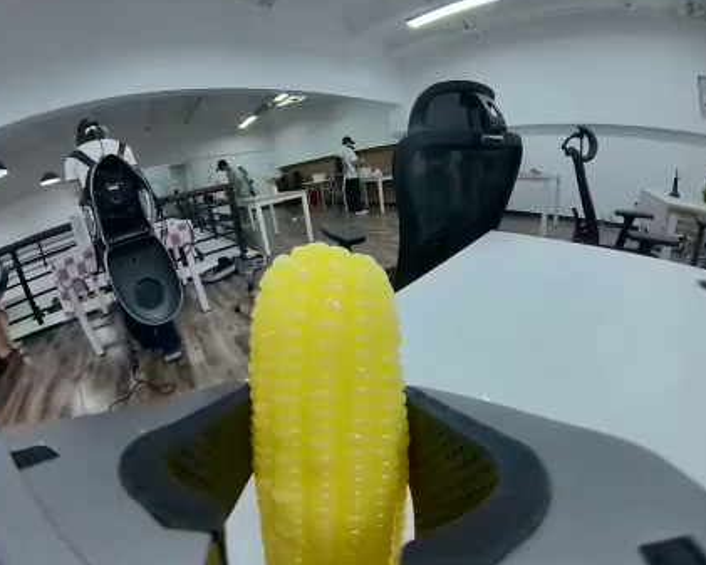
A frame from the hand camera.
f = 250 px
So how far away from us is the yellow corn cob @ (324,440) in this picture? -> 8.8 cm.
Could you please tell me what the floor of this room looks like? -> Wood-look planks
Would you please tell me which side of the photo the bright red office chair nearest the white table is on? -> The chair is black, right of centre.
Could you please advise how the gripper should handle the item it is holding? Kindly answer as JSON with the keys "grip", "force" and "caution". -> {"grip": "hold it evenly from both sides", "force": "gentle but firm", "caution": "avoid squeezing hard enough to damage the surface, and keep it from slipping"}
